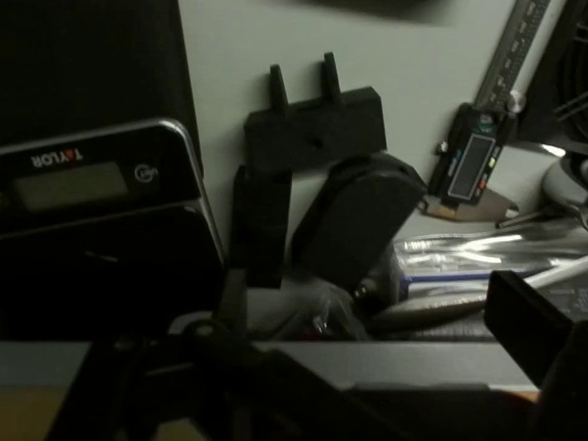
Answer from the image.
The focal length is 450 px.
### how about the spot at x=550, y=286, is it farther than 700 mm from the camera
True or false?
false

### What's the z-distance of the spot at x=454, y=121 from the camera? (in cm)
Close to 27.7 cm.

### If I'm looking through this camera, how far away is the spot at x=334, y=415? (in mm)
The depth is 78 mm.

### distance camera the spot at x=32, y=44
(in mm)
Somewhere near 232 mm.

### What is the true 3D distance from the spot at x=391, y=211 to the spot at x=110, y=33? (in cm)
17.9 cm

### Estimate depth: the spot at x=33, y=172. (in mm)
I'd estimate 250 mm.

